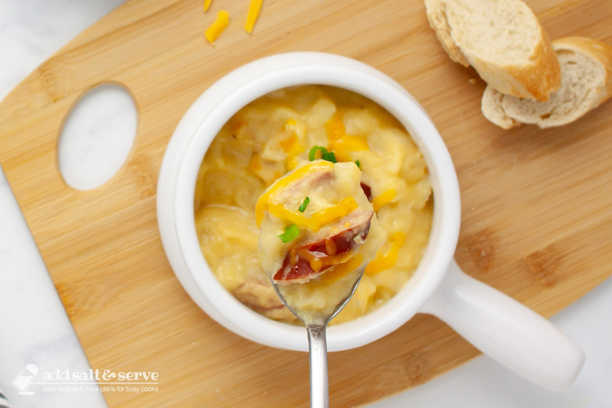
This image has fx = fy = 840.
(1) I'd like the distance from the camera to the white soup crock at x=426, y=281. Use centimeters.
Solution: 35.3 cm
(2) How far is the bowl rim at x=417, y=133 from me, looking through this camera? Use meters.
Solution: 0.353 m
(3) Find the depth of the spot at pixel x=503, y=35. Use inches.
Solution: 15.7 in
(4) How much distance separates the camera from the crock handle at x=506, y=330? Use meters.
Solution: 0.361 m
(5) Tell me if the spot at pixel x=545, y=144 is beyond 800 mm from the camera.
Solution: no
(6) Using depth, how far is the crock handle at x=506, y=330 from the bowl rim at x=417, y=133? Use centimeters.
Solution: 9.3 cm
